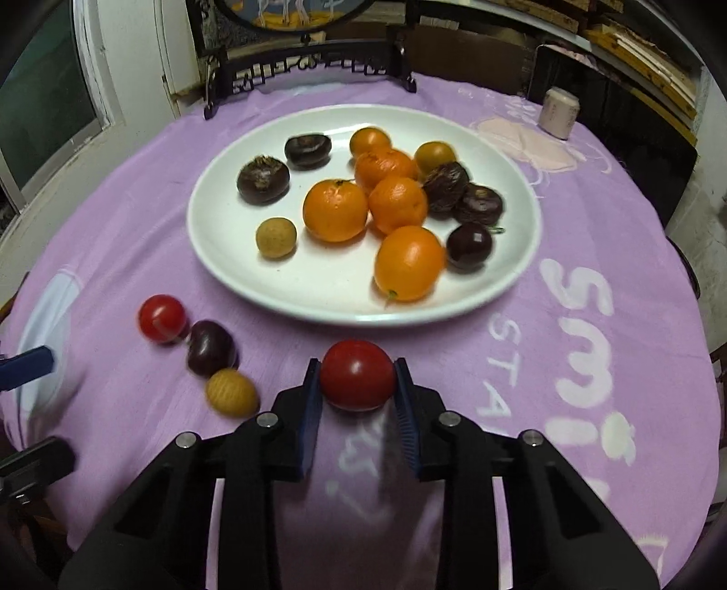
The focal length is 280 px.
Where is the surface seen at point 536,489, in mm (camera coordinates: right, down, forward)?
(43, 47, 45)

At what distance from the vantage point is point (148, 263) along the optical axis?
0.567ft

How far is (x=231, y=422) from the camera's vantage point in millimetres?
119

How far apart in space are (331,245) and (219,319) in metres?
0.08

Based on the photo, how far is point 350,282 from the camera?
15.8 cm

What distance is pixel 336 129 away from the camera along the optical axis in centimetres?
24.9

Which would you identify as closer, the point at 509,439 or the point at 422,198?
the point at 509,439

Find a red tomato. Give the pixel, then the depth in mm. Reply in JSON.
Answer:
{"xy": [358, 375], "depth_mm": 102}

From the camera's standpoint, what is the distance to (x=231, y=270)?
14.6 centimetres

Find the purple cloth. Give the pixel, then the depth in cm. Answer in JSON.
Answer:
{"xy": [568, 363], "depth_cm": 13.2}

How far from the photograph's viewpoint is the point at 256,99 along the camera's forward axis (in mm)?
373

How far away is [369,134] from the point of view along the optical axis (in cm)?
19.8

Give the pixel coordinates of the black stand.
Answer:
(322, 52)

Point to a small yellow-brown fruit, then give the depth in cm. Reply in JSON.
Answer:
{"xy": [232, 393], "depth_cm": 10.9}

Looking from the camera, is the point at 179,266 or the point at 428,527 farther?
the point at 179,266

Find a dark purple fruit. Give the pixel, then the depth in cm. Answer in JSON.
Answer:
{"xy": [211, 347], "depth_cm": 11.9}

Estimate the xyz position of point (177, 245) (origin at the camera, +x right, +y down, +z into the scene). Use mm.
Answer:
(-143, -40, 184)

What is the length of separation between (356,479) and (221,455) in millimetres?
68

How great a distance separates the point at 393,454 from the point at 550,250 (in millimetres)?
186

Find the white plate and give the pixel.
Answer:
[218,254]

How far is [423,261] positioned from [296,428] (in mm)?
92

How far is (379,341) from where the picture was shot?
0.15m

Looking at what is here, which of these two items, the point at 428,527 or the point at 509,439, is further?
the point at 428,527
